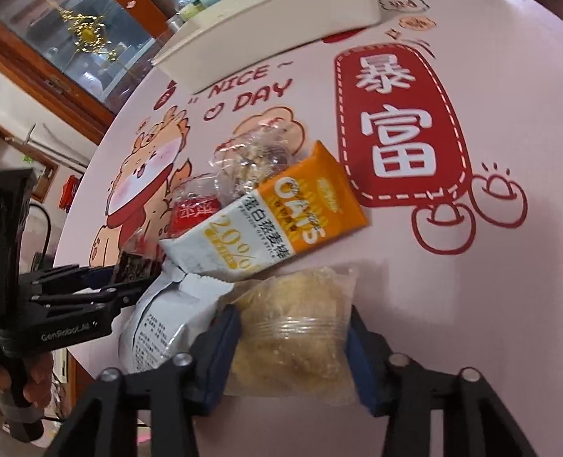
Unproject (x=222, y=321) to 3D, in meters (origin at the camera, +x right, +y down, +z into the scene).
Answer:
(-0.024, 0.037, 0.096)

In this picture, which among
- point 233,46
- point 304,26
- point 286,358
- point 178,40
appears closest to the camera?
point 286,358

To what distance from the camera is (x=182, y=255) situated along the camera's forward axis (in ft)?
0.48

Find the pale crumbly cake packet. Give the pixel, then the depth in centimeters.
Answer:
[297,324], 10.0 centimeters

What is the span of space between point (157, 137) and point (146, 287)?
0.826 ft

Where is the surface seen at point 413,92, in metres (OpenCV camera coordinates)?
(0.107, -0.114, 0.167)

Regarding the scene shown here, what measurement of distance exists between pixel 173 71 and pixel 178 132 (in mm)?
94

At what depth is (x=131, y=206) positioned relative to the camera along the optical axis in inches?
10.96

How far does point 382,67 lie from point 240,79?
181mm

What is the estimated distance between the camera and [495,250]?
4.03 inches

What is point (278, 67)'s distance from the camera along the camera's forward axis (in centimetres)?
26.2

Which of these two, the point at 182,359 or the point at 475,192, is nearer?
the point at 182,359

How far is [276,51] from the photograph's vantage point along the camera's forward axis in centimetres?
27.5

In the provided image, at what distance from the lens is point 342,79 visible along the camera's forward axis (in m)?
0.21

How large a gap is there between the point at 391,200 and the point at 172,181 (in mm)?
217

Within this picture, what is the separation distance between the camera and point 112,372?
0.06 meters

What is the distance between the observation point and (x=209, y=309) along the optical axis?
0.383ft

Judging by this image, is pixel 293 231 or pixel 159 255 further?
pixel 159 255
